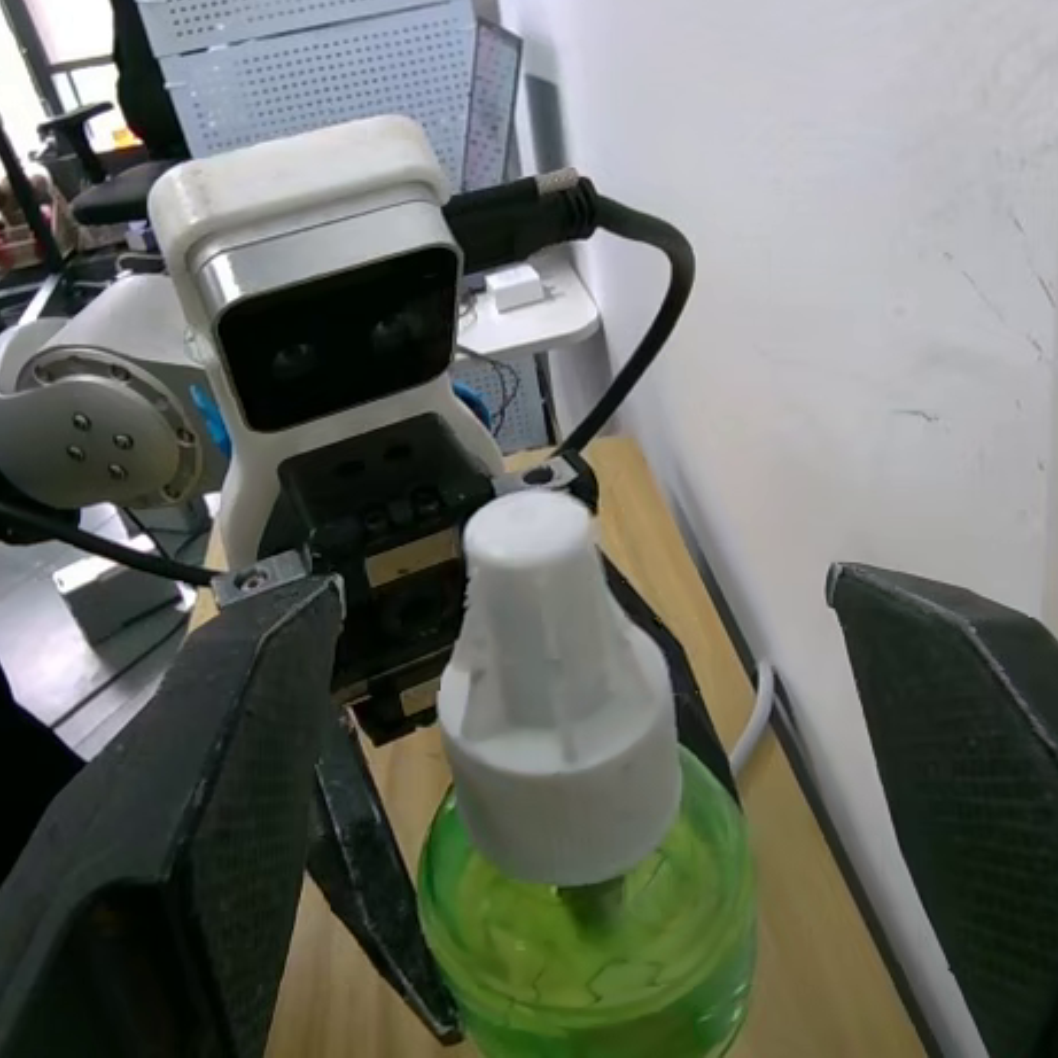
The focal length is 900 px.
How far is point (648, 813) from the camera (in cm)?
10.7
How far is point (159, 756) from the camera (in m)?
0.07
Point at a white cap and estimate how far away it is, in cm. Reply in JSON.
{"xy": [556, 719], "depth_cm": 10.0}
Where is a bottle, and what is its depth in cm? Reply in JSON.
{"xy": [588, 868], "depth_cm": 10.7}
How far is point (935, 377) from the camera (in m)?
0.23
